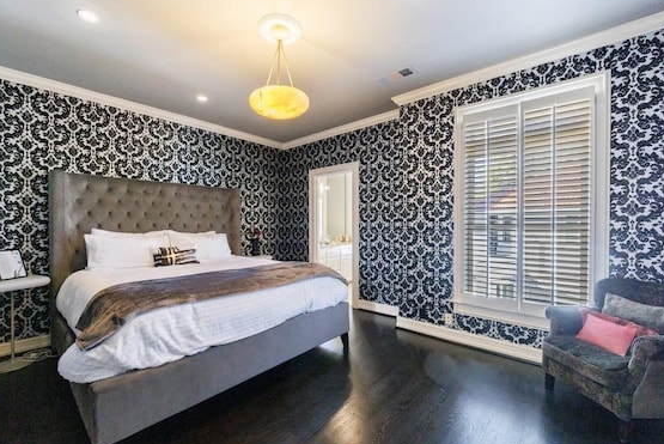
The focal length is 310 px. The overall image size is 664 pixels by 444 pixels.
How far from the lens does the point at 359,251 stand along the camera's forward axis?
455 cm

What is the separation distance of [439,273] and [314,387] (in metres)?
1.91

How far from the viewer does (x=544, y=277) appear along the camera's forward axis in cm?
290

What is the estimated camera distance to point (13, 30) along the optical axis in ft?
7.48

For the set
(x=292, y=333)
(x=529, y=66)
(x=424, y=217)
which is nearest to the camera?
(x=292, y=333)

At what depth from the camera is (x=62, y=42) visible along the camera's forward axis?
8.01ft

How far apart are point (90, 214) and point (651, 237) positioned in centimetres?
517

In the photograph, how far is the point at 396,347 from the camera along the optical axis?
3183 mm

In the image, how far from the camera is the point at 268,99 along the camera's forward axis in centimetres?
223

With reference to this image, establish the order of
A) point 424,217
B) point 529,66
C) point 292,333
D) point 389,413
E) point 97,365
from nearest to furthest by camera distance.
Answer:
point 97,365 < point 389,413 < point 292,333 < point 529,66 < point 424,217

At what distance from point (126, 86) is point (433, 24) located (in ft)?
10.3

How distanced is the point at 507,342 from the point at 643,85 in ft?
7.83

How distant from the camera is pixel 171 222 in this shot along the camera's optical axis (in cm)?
398

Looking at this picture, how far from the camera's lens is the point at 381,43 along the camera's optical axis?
8.75 ft

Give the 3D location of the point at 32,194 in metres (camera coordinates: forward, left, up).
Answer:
(2.96, 3.06, 0.28)

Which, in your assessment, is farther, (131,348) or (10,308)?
(10,308)

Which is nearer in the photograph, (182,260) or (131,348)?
(131,348)

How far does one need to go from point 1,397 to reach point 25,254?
1.44 metres

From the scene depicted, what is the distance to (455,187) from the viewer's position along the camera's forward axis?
135 inches

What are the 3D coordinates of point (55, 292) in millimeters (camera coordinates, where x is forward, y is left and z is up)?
(2927, 2805, -716)

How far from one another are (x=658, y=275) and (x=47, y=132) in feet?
18.4

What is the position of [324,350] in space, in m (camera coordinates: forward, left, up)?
(3.11, 0.09, -1.31)

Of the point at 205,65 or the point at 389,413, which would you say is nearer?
the point at 389,413
